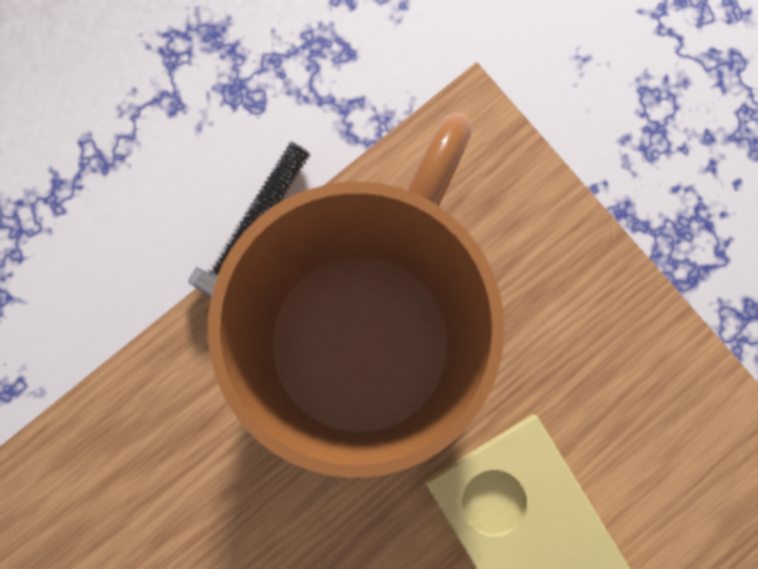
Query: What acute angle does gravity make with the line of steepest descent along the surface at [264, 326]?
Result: 9°
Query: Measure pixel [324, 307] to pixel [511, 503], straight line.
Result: 10 cm
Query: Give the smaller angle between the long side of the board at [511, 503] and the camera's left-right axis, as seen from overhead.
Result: 59°
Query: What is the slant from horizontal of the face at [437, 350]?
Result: 0°
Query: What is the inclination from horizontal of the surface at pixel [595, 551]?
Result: 0°
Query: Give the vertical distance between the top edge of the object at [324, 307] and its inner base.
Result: 8 cm
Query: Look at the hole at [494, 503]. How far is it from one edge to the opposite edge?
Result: 2 cm
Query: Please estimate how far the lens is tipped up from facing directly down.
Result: 7°
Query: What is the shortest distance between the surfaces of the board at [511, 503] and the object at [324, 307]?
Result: 2 cm
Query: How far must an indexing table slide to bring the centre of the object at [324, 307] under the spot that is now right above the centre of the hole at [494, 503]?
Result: 7 cm
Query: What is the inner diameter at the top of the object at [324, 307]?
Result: 8 cm
